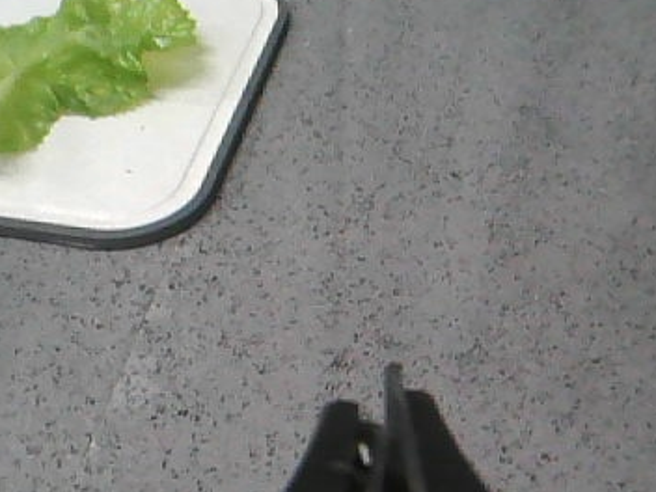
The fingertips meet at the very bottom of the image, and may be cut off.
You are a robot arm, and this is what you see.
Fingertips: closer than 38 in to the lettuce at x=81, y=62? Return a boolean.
true
